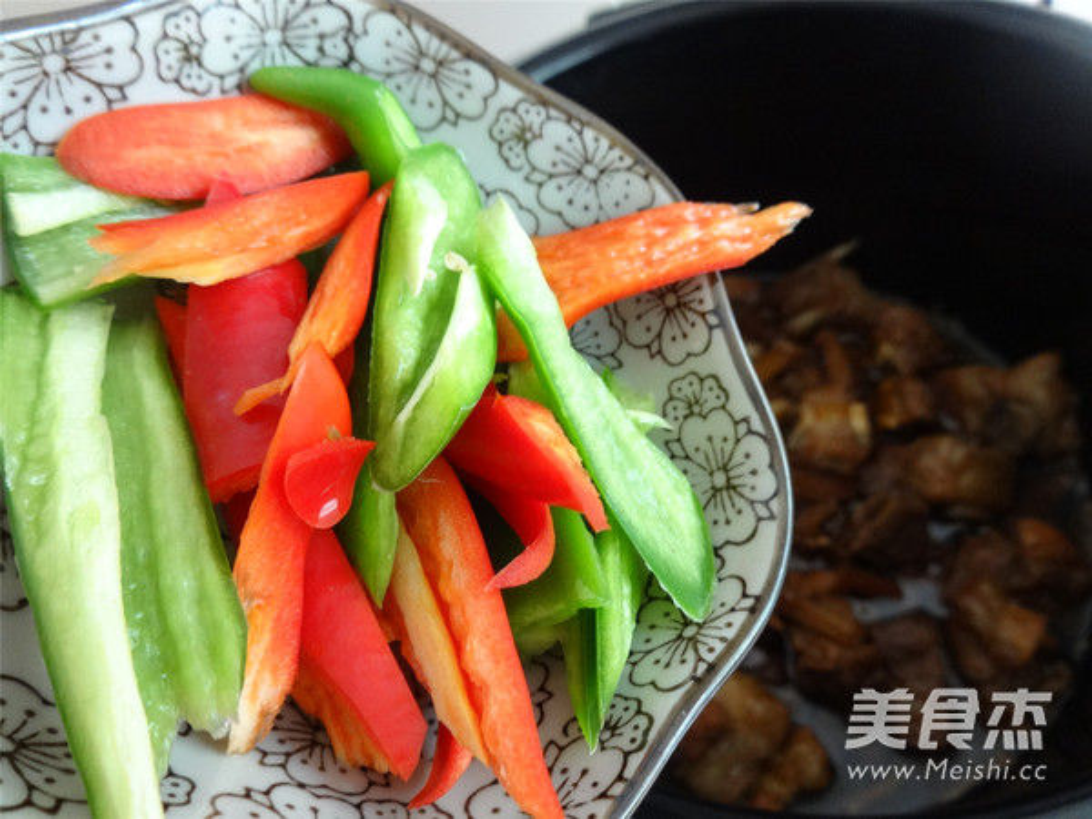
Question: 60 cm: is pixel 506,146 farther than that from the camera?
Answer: No

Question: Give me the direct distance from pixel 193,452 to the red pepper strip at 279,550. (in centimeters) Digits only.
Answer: 2.5

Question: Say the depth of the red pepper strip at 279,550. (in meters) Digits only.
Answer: 0.229

